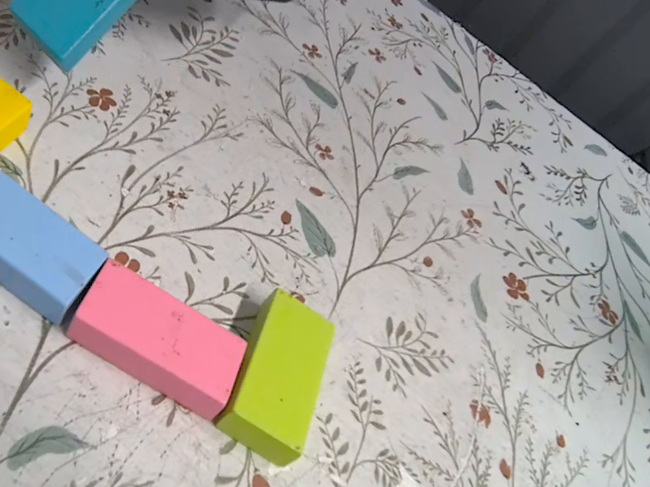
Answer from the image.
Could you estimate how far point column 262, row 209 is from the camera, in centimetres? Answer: Approximately 29.1 cm.
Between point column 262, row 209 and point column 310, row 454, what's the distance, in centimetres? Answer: I'd say 11.4 cm.
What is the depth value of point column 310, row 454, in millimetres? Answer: Close to 229 mm.
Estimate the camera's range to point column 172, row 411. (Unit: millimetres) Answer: 205 mm, roughly.
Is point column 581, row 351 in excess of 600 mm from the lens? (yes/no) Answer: no
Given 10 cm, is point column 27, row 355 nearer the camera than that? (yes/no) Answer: no
